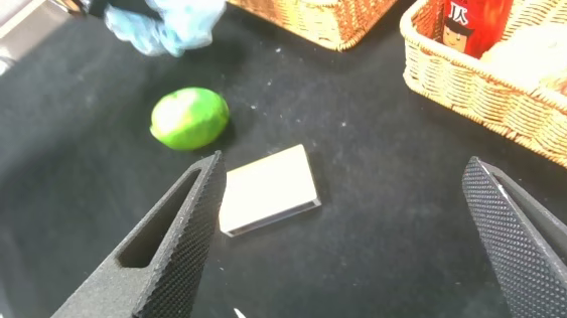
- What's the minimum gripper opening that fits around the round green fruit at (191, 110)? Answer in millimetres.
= 78
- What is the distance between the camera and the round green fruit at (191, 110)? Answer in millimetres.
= 339
